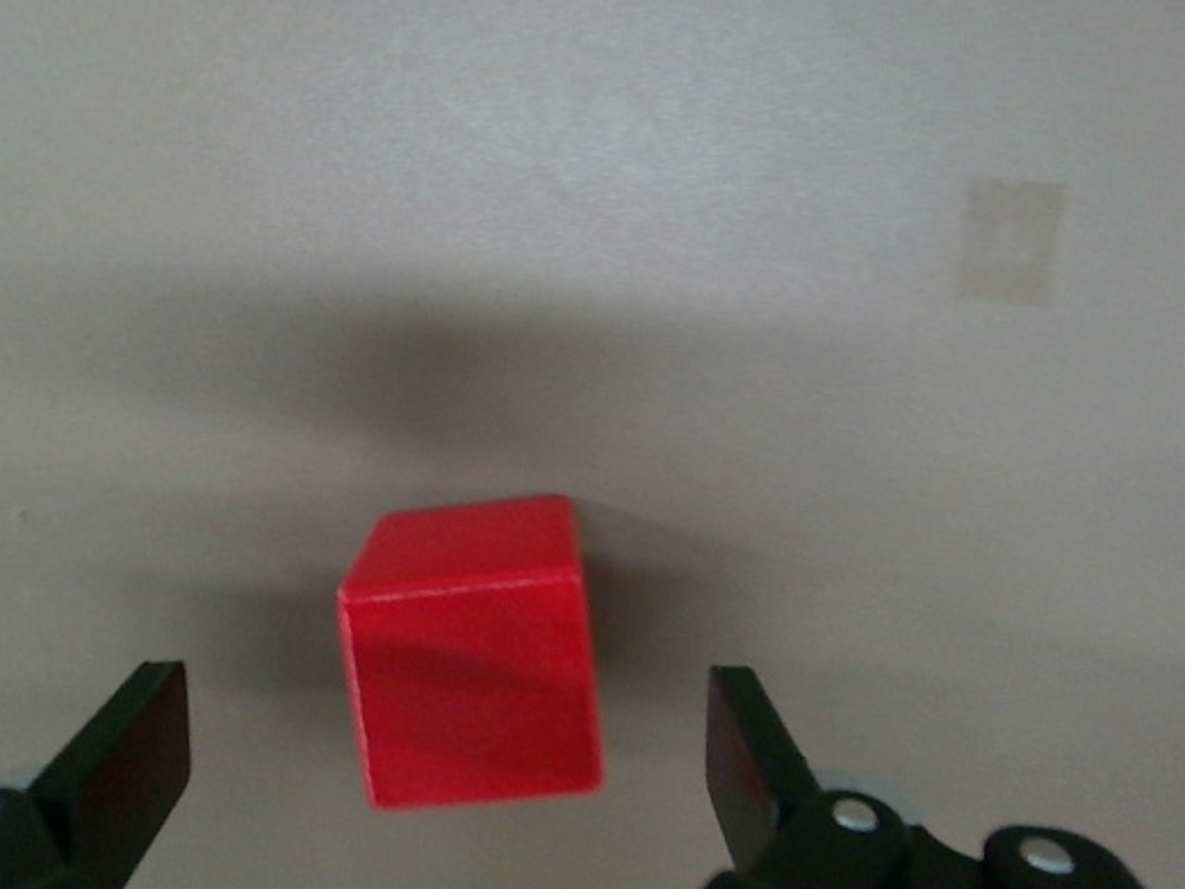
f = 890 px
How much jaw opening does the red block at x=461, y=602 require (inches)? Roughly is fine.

roughly 2in

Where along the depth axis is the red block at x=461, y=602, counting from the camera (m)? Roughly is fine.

roughly 0.17m

